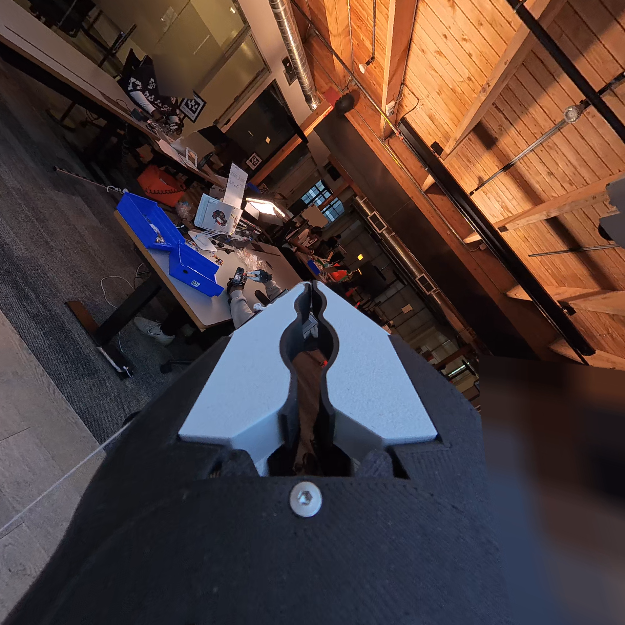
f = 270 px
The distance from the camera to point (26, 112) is 242.1 centimetres.
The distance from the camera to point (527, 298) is 436.9 centimetres.
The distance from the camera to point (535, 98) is 229.3 centimetres.
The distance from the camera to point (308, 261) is 470.3 centimetres.
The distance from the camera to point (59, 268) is 171.1 centimetres.
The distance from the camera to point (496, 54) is 233.0 centimetres.
